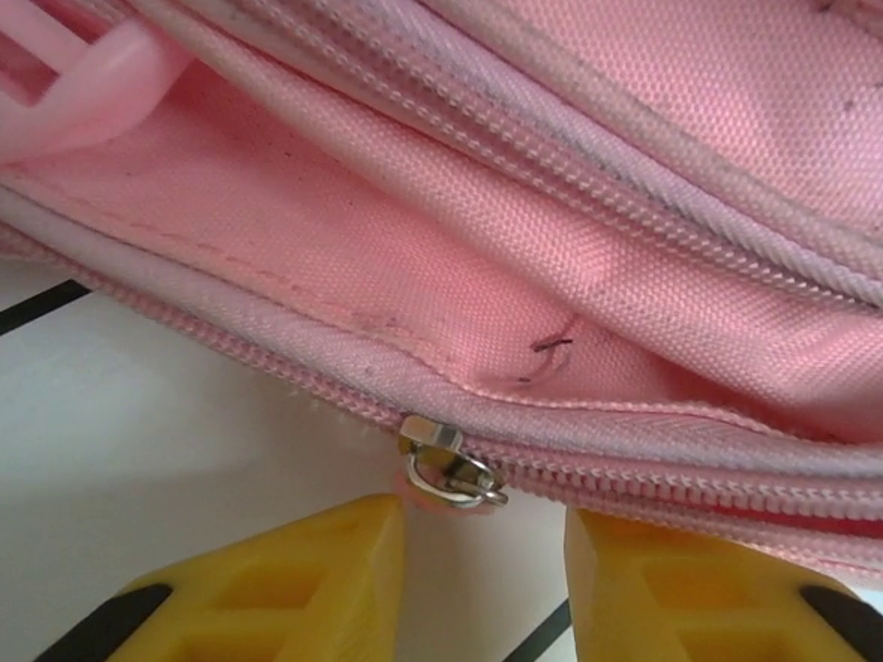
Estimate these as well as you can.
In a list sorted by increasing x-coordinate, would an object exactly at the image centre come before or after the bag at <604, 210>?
before
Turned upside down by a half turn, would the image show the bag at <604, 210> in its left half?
yes
